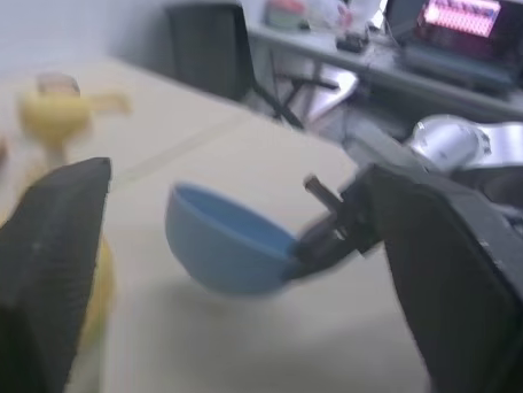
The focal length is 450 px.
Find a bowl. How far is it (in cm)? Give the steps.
Position in the image: (227, 245)
Endpoints: (167, 218), (287, 278)
Size in the image = √((287 - 167)² + (278 - 218)²) = 134 px
Physical size ≈ 10.1 cm
Distance from the camera = focal length · physical size / size in the image = 450 · 10.1 / 134 = 33.9 cm
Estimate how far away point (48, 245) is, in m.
0.067
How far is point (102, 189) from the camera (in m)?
0.097
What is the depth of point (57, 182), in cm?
8.3
